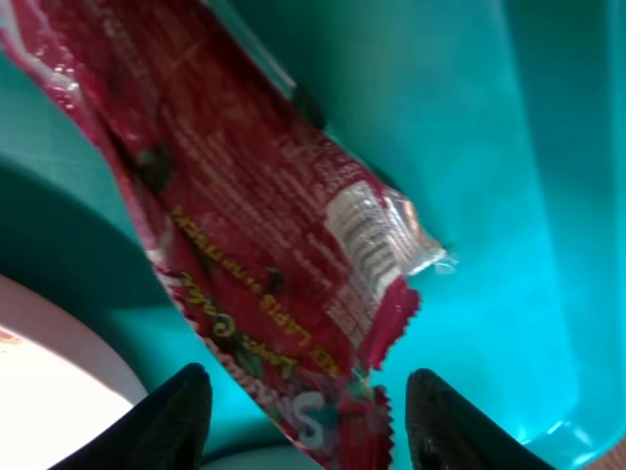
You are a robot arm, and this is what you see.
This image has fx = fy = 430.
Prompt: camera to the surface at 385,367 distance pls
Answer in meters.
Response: About 0.152 meters.

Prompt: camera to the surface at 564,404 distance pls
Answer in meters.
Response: About 0.189 meters.

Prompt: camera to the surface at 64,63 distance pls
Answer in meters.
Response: About 0.070 meters.

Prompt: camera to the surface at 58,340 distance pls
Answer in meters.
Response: About 0.091 meters.

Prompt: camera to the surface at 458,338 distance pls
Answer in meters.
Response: About 0.148 meters.

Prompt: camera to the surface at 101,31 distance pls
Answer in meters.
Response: About 0.070 meters.

